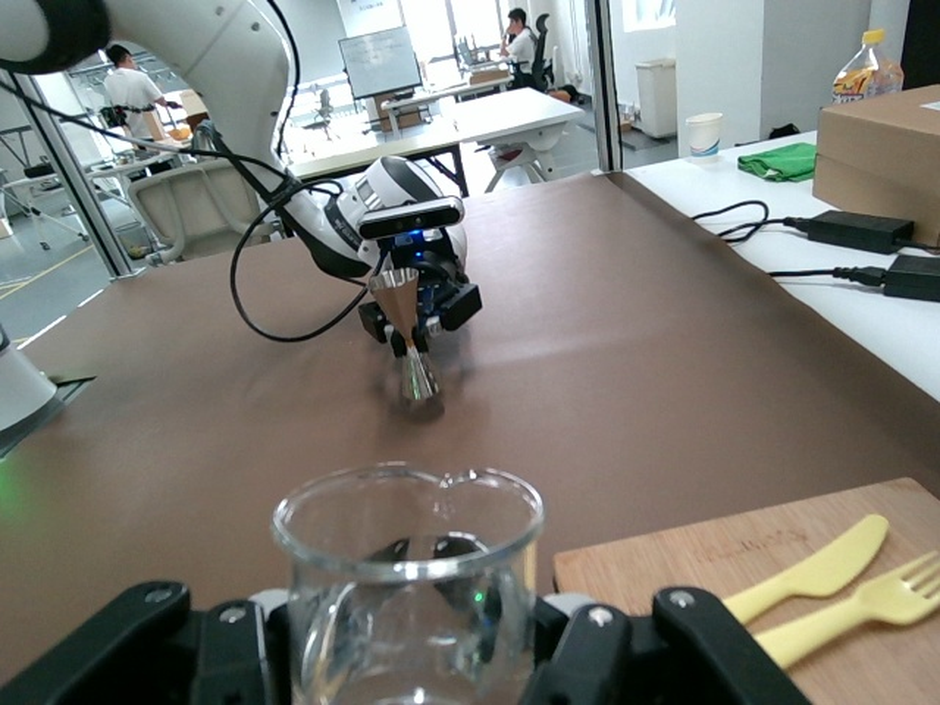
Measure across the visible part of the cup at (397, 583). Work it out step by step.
Physical size ≈ 5.2 cm
Endpoints: (290, 583), (533, 583)
Apparent size = 533 − 290 = 243 px
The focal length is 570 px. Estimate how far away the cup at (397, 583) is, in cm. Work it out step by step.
Depth = focal length × physical size ÷ apparent size = 570 × 5.2 ÷ 243 = 12.2 cm
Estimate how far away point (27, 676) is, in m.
0.08
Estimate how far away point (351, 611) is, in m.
0.11
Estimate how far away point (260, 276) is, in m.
1.09
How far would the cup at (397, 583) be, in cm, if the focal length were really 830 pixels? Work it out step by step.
Depth = focal length × physical size ÷ apparent size = 830 × 5.2 ÷ 243 = 17.8 cm
